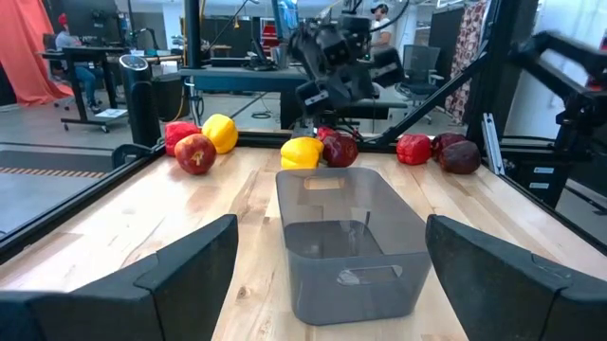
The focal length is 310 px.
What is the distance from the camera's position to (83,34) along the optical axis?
3898mm

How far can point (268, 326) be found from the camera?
0.28 m

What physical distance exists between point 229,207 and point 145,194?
15.1 cm

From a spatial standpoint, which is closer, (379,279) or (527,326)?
(527,326)

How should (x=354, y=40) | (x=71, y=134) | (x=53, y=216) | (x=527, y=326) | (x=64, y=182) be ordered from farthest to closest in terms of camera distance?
(x=71, y=134), (x=64, y=182), (x=354, y=40), (x=53, y=216), (x=527, y=326)

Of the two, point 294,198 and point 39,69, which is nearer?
point 294,198

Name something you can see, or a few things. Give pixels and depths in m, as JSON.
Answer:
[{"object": "dark-red apple", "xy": [339, 149], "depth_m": 0.619}]

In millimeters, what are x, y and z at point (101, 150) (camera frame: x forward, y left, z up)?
(3191, 2150, 248)

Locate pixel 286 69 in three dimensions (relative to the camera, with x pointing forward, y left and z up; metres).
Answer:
(1.175, 0.074, 0.399)

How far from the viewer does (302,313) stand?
0.920 ft

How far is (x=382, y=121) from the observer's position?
1.13m

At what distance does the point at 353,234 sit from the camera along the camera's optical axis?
422mm

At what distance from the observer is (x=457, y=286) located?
8.8 centimetres

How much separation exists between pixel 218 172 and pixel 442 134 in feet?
1.68

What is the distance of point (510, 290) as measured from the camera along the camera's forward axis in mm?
68

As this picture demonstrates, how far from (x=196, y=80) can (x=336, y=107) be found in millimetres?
758

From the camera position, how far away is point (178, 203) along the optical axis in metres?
0.49

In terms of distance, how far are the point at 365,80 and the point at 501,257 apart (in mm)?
483
